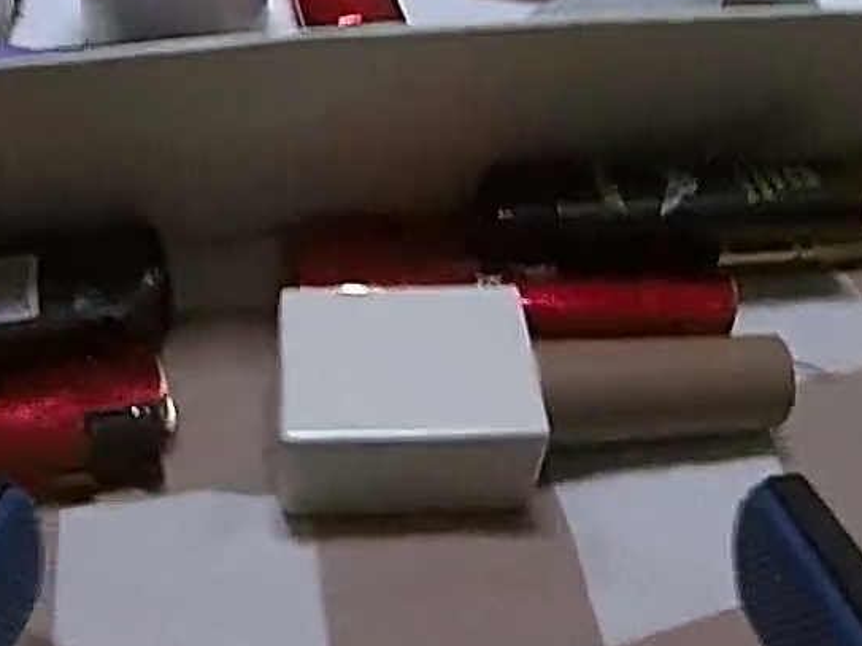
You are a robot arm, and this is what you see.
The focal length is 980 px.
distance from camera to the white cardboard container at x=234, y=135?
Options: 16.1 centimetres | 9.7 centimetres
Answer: 16.1 centimetres
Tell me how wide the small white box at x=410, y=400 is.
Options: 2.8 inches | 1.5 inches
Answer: 1.5 inches
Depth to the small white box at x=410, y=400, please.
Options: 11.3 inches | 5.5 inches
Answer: 5.5 inches
